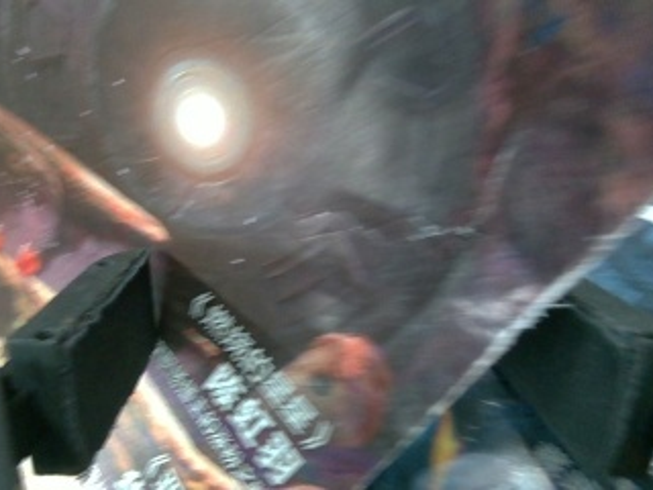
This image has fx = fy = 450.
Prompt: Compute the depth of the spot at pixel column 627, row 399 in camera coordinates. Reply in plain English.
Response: The distance between the lens and the spot at pixel column 627, row 399 is 0.066 m.

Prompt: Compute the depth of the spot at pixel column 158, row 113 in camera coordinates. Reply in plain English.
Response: The distance between the lens and the spot at pixel column 158, row 113 is 0.098 m.

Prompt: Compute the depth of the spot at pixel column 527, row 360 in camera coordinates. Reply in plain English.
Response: The distance between the lens and the spot at pixel column 527, row 360 is 0.080 m.

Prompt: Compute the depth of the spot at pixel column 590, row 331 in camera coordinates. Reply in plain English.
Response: The distance between the lens and the spot at pixel column 590, row 331 is 0.069 m.

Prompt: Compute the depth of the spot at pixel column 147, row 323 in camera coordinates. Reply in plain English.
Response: The distance between the lens and the spot at pixel column 147, row 323 is 0.090 m.

